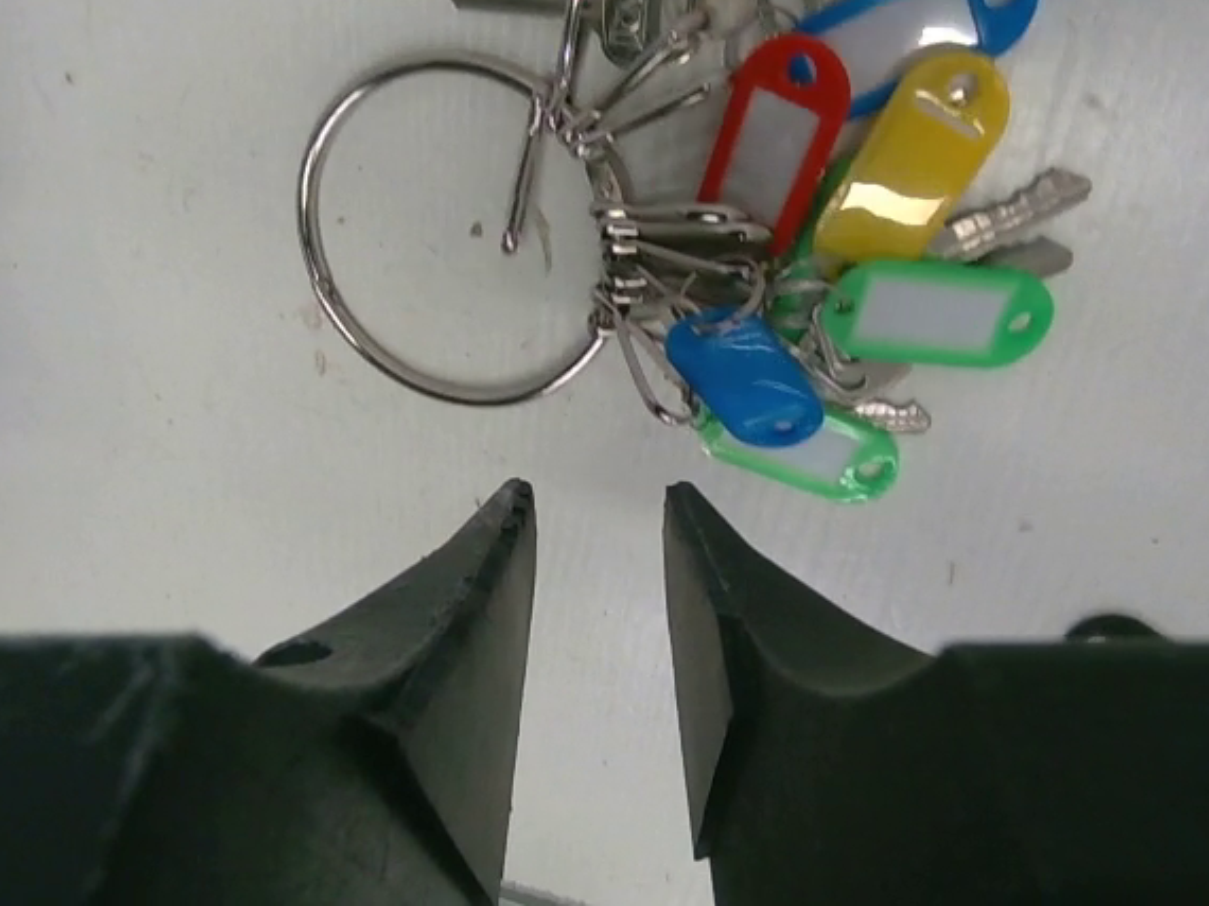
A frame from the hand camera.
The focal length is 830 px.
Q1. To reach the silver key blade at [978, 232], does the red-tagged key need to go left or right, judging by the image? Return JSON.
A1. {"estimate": "right"}

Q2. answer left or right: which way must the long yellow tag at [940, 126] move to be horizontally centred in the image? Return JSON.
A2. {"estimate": "left"}

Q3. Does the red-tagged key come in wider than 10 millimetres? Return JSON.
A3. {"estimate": true}

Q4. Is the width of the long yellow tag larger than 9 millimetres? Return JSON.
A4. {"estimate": true}

